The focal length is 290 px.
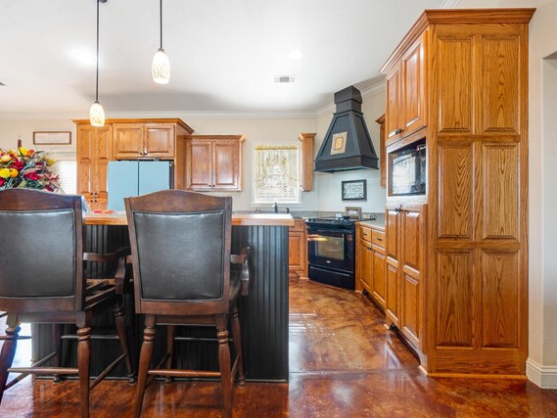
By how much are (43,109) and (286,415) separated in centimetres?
581

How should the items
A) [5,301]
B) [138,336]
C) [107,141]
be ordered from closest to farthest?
[5,301] < [138,336] < [107,141]

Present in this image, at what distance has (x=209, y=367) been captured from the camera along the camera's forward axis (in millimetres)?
1777

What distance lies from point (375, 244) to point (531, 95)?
1735 mm

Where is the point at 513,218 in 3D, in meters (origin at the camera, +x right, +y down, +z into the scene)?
(1.48, 0.06, 1.81)

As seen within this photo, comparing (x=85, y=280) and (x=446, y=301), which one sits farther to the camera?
(x=446, y=301)

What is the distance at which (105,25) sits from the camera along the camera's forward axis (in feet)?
8.40

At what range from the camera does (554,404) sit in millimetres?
1564

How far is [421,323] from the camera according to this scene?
188 cm

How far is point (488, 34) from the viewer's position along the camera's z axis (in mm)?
1800

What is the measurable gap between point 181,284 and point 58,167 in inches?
198

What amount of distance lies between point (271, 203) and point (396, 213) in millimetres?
2863

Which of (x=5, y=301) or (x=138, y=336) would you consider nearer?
(x=5, y=301)

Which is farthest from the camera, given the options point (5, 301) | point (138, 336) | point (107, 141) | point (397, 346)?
point (107, 141)

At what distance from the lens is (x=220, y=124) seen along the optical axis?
16.2 ft

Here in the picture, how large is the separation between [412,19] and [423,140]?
1343 mm

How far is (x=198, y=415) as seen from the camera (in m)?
1.48

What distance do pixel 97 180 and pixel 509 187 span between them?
4.83 metres

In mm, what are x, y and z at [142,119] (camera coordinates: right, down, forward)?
(-1983, -1298, 4162)

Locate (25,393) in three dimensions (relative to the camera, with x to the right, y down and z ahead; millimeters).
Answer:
(-1456, 1061, 1643)

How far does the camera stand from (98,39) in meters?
2.69

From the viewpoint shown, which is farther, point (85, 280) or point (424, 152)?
point (424, 152)

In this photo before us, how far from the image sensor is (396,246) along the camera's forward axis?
2302 millimetres
